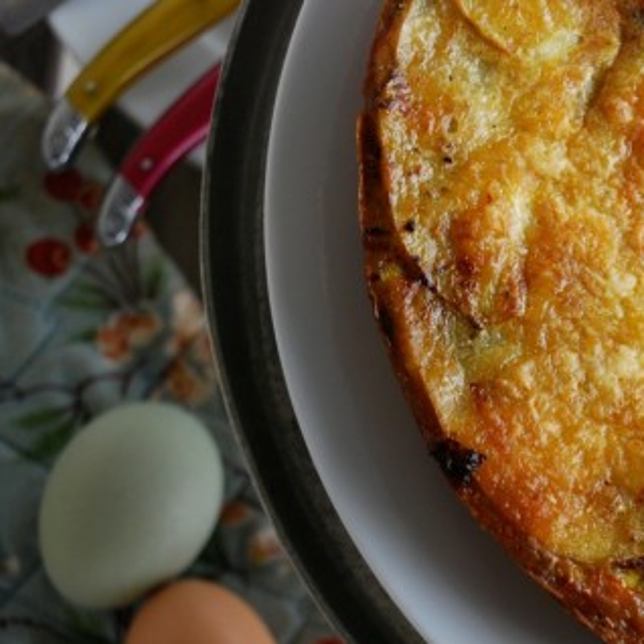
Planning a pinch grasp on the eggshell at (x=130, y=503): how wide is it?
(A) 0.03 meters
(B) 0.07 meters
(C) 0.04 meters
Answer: (C) 0.04 meters
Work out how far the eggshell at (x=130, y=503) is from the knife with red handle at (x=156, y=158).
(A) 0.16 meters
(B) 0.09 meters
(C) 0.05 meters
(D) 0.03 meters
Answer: (B) 0.09 meters
